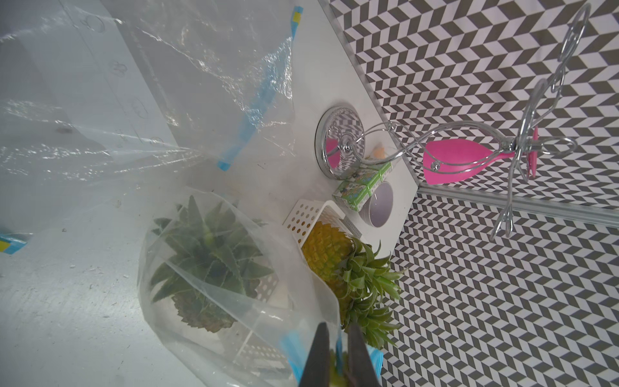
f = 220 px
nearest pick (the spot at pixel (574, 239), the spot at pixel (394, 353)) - The spot at pixel (574, 239)
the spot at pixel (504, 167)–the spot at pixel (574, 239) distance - 24.6 centimeters
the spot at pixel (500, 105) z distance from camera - 43.4 centimeters
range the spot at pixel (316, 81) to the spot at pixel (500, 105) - 37.2 centimeters
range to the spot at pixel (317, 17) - 41.6 centimeters
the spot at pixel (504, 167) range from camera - 57.8 centimeters
